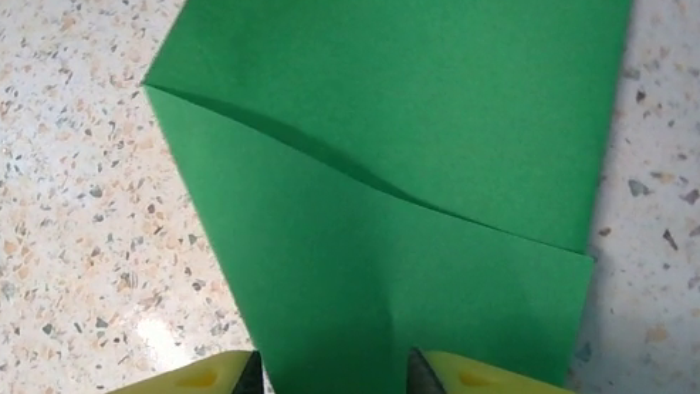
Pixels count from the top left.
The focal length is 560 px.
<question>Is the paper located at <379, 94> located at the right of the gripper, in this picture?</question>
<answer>Yes</answer>
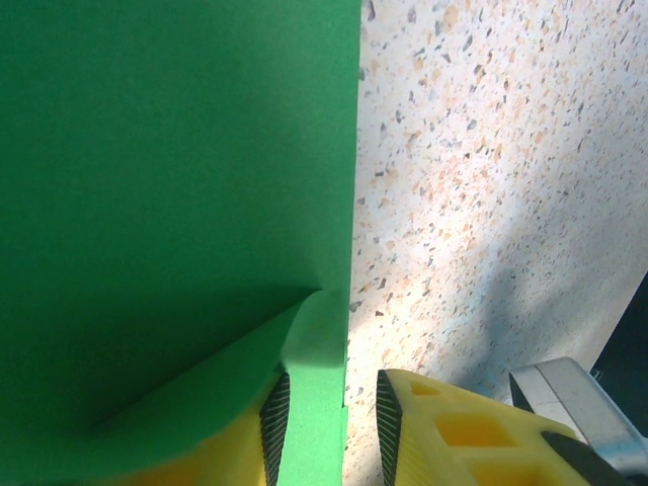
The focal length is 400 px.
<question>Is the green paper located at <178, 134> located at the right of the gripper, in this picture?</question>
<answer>No</answer>
